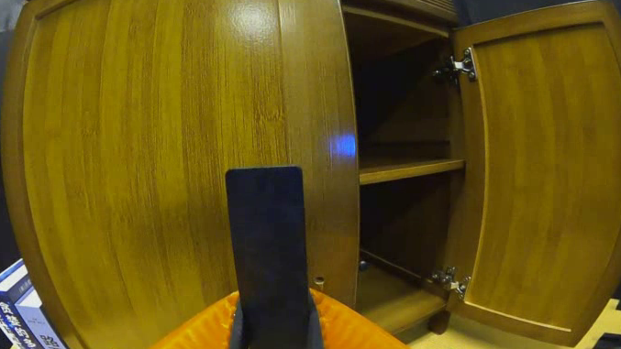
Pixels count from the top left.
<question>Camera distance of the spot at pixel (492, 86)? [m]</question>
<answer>Somewhere near 0.316m.</answer>
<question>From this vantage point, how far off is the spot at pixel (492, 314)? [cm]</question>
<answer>33.2cm or so.</answer>
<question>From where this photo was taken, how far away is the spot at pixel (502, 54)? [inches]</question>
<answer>Somewhere near 11.3in.</answer>
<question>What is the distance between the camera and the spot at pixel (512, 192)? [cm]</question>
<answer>The depth is 31.2cm.</answer>
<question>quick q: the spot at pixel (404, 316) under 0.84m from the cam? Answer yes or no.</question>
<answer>yes</answer>
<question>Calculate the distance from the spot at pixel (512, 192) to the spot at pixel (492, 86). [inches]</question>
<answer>It's about 6.1in.</answer>
